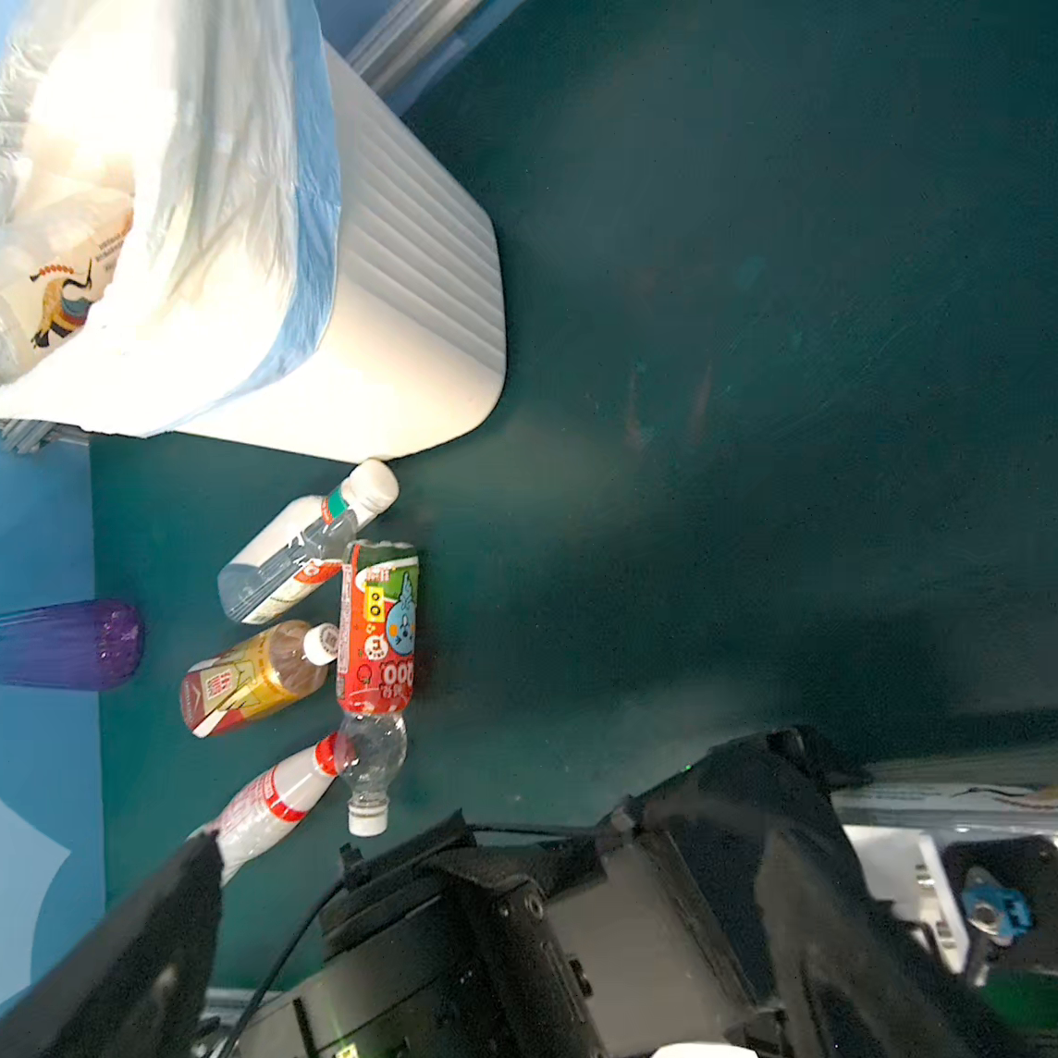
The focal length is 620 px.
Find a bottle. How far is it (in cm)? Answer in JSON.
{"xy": [245, 683], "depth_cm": 55.4}
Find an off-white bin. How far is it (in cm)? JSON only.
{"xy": [405, 372], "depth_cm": 40.5}
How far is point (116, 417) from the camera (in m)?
0.357
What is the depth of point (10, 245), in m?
0.362
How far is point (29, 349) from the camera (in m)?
0.351
